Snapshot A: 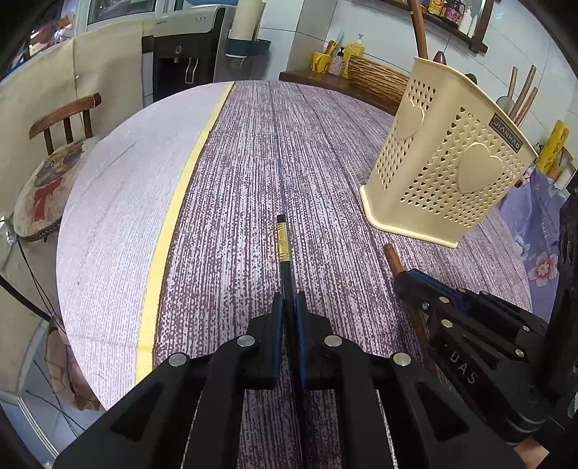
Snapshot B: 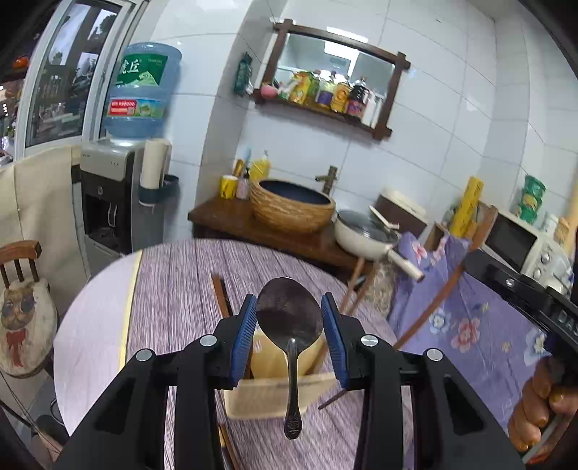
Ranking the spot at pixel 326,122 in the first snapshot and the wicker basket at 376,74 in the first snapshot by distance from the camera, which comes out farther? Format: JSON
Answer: {"answer": "wicker basket at 376,74 in the first snapshot"}
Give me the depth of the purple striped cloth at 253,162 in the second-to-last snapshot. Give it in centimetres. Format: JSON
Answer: {"answer_cm": 21.6}
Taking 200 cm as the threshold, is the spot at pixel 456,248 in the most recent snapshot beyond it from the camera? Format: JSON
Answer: {"answer": false}
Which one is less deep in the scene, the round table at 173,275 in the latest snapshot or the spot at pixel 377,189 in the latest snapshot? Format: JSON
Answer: {"answer": "round table at 173,275 in the latest snapshot"}
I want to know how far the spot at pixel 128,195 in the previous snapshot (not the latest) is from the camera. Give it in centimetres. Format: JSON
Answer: {"answer_cm": 15.8}
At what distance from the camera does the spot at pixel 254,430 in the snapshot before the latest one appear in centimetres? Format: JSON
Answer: {"answer_cm": 8.4}
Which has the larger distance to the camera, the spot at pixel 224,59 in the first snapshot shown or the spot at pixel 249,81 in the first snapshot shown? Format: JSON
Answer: {"answer": "spot at pixel 224,59 in the first snapshot shown"}
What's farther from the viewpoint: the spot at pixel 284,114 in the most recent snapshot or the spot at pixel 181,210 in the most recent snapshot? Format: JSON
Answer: {"answer": "spot at pixel 284,114 in the most recent snapshot"}
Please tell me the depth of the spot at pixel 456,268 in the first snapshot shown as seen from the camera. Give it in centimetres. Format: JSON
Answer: {"answer_cm": 19.1}
